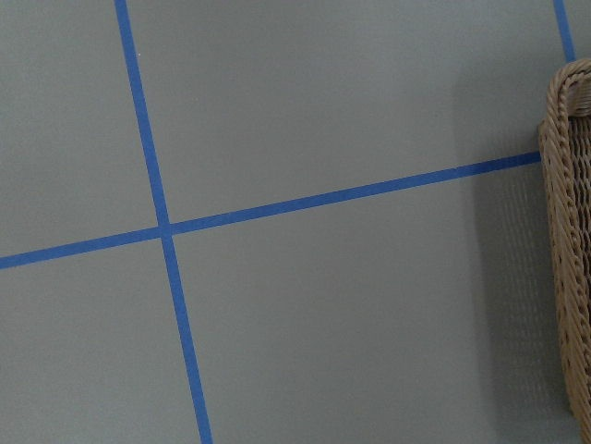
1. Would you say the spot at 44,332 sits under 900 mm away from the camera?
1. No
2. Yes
2
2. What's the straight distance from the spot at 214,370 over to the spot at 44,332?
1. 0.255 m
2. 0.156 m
2
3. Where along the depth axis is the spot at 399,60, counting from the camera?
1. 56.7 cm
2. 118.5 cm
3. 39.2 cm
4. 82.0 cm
3
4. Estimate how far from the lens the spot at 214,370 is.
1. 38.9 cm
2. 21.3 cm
1
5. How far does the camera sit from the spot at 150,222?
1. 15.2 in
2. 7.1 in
1
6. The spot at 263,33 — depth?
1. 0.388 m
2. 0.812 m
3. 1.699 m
1
